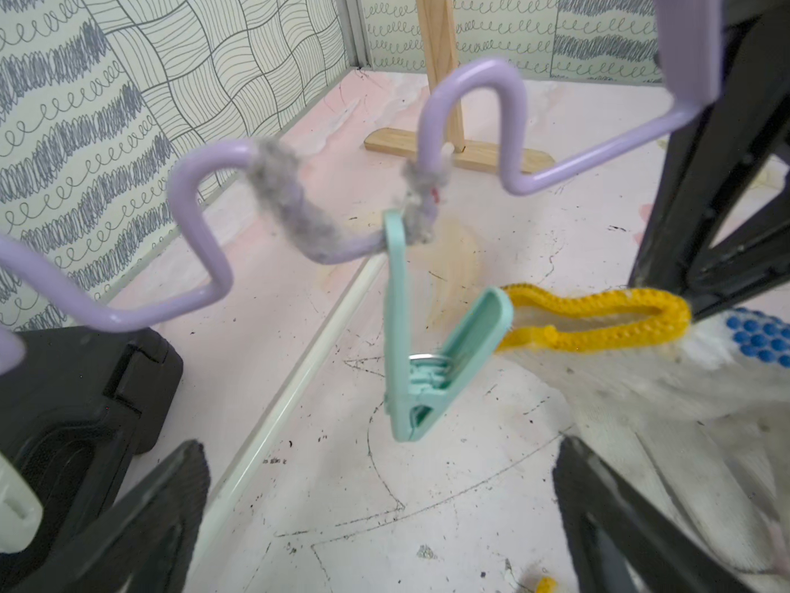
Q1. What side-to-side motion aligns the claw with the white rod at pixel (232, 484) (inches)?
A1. 3.5 inches to the left to line up with the white rod at pixel (232, 484).

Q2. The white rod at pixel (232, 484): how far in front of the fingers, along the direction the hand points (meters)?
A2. Approximately 0.080 meters.

